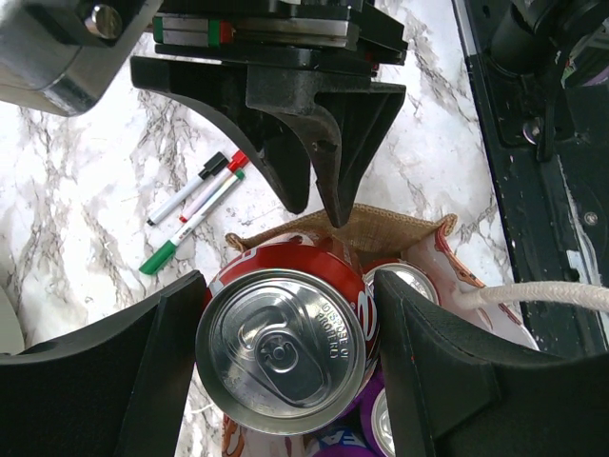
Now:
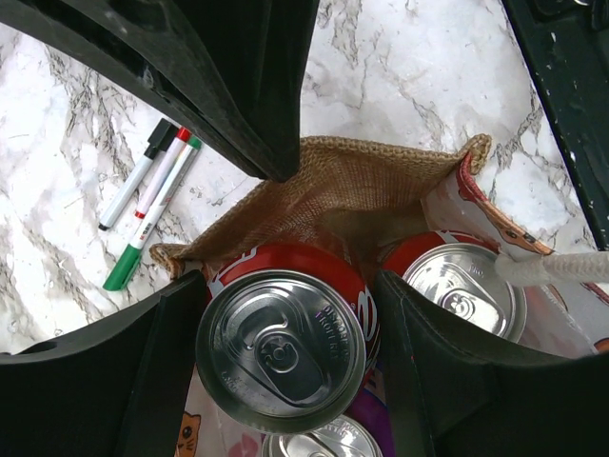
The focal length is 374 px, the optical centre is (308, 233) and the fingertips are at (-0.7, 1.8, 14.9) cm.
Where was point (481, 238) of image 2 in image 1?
[442, 279]
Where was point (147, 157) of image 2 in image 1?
[200, 177]
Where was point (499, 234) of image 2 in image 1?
[455, 275]
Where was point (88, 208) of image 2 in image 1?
[140, 206]
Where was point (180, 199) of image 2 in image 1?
[217, 214]
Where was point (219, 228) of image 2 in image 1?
[260, 237]
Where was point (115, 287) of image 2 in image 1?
[148, 271]
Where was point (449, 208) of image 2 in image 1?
[424, 257]
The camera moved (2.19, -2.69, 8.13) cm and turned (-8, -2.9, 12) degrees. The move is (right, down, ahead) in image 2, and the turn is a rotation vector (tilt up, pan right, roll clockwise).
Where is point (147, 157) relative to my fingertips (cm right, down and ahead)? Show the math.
Same point in image 1: (200, 177)
Lens distortion: small
Without the rotation = (200, 177) rotated by (8, 2.9, -12) degrees = (203, 146)
Disparity in x = 203 - 147 = 56 px
Pixels from centre = 203 - 308 = -105 px
Depth = (focal length × move right - pixels from centre × move ahead) / disparity = (374 × 2.19 - (-105) × 8.13) / 56 = (819.06 - (-853.65)) / 56 = 1672.71 / 56 = 29.9 cm
Right of the camera = (x - centre x) × depth / focal length = (147 - 308) × 29.9 / 374 = -12.9 cm
Down from the camera = (y - centre y) × depth / focal length = (157 - 233) × 29.9 / 374 = -6.1 cm
From the fingertips = (right, down, depth) - fingertips = (-12.9, -6.1, 29.9) - (-0.7, 1.8, 14.9) = (-12.2, -7.9, 15.0) cm
Would the fingertips close on that exact spot? no
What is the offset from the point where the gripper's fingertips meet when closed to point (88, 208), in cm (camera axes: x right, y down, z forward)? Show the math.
Same point in image 1: (140, 206)
Lens distortion: small
Without the rotation = (140, 206) rotated by (8, 2.9, -12) degrees = (153, 188)
Disparity in x = 153 - 88 = 65 px
Pixels from centre = 153 - 308 = -155 px
Depth = (focal length × move right - pixels from centre × move ahead) / disparity = (374 × 2.19 - (-155) × 8.13) / 65 = (819.06 - (-1260.15)) / 65 = 2079.21 / 65 = 32.0 cm
Right of the camera ≈ -19.0 cm
Down from the camera ≈ -2.1 cm
From the fingertips = (right, down, depth) - fingertips = (-19.0, -2.1, 32.0) - (-0.7, 1.8, 14.9) = (-18.3, -3.9, 17.1) cm
Would the fingertips close on that exact spot? no
